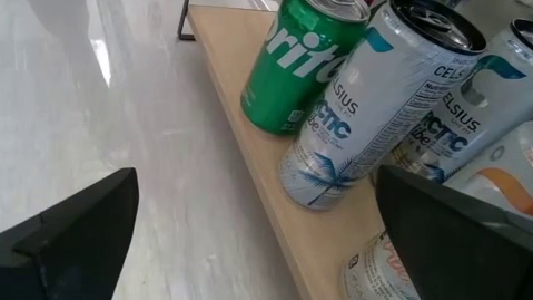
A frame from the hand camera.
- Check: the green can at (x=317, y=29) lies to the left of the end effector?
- No
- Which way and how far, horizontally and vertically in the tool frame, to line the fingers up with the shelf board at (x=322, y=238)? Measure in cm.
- Right 6 cm, down 12 cm
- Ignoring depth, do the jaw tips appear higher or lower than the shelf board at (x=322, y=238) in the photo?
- Higher
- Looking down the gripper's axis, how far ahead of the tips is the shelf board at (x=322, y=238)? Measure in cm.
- 12 cm
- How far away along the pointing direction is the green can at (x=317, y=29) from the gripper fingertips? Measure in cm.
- 16 cm
